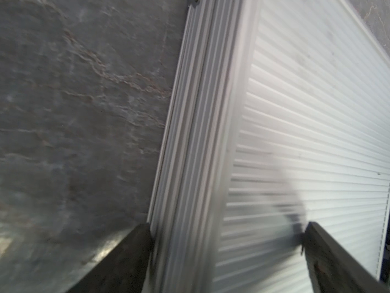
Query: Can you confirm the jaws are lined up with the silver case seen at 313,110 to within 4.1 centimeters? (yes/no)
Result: no
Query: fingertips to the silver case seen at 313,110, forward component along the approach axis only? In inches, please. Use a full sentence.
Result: Moving straight along its axis, the tool tip reaches the level of the silver case seen at 313,110 after 1.1 inches.
